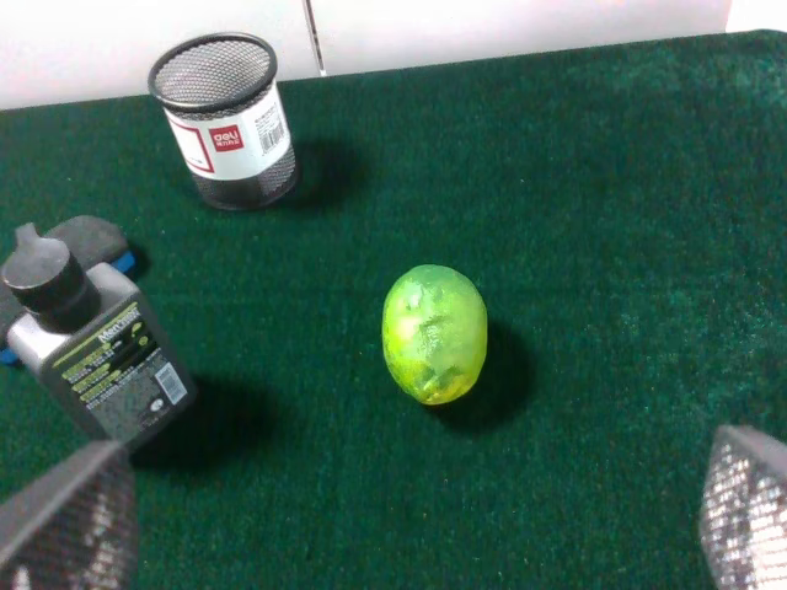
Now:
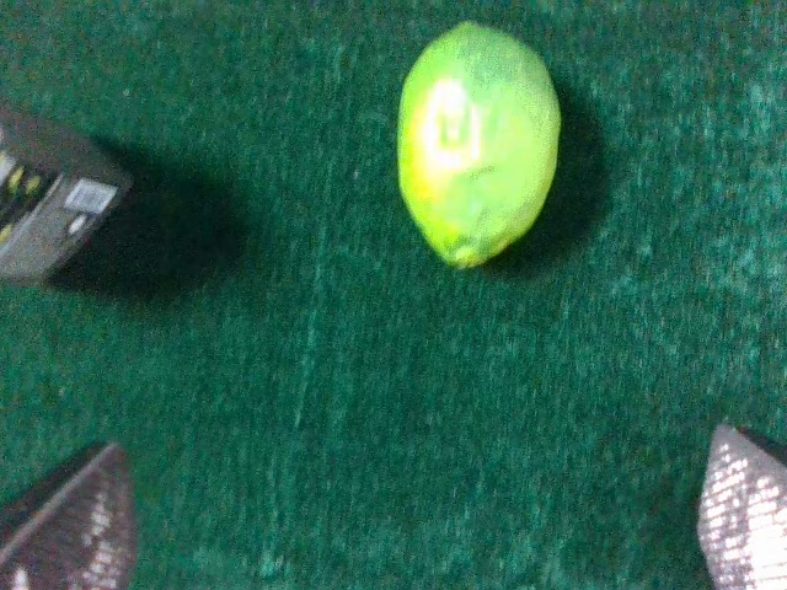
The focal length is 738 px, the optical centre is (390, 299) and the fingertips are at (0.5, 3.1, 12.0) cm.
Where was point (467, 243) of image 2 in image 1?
[430, 375]
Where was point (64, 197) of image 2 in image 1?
[156, 368]
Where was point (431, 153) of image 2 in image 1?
[400, 318]
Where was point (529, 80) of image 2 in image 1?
[460, 280]
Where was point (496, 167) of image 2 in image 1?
[442, 318]
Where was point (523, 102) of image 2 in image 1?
[457, 288]
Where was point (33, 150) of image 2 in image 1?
[150, 316]
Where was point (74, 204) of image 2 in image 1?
[160, 381]
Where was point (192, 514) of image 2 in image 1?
out of view
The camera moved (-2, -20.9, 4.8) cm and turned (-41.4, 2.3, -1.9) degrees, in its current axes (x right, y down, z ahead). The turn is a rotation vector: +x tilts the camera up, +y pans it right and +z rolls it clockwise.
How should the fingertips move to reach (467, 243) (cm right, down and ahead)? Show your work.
Same point in image 1: (430, 375)
Lens distortion: small
Without the rotation = (430, 375) rotated by (41.4, -2.3, 1.9) degrees = (412, -226)
Parallax in y = -226 − 243 = -469 px
Pixels from centre = -226 − 299 = -525 px
Depth = (focal length × move down − pixels from centre × move ahead) ÷ parallax = (738 × (-20.9) − (-525) × 4.8) ÷ (-469) = (-15424.2 − (-2520)) ÷ (-469) = -12904.2 ÷ (-469) = 27.5 cm
Right of the camera = (x − centre x) × depth ÷ focal length = (467 − 390) × 27.5 ÷ 738 = 2.9 cm
Down from the camera = (y − centre y) × depth ÷ focal length = (243 − 299) × 27.5 ÷ 738 = -2.1 cm
Offset = (right, down, depth) − fingertips = (2.9, -2.1, 27.5) − (0.5, 3.1, 12.0) = (2.4, -5.2, 15.5) cm
If I closed now, would that point be between the fingertips? no
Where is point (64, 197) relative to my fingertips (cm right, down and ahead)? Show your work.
Same point in image 1: (156, 368)
Lens distortion: small
Without the rotation = (156, 368) rotated by (41.4, -2.3, 1.9) degrees = (69, -254)
Parallax in y = -254 − 197 = -451 px
Pixels from centre = -254 − 299 = -553 px
Depth = (focal length × move down − pixels from centre × move ahead) ÷ parallax = (738 × (-20.9) − (-553) × 4.8) ÷ (-451) = (-15424.2 − (-2654.4)) ÷ (-451) = -12769.8 ÷ (-451) = 28.3 cm
Right of the camera = (x − centre x) × depth ÷ focal length = (64 − 390) × 28.3 ÷ 738 = -12.5 cm
Down from the camera = (y − centre y) × depth ÷ focal length = (197 − 299) × 28.3 ÷ 738 = -3.9 cm
Offset = (right, down, depth) − fingertips = (-12.5, -3.9, 28.3) − (0.5, 3.1, 12.0) = (-13.0, -7.0, 16.3) cm
If I closed now, would that point be between the fingertips? no
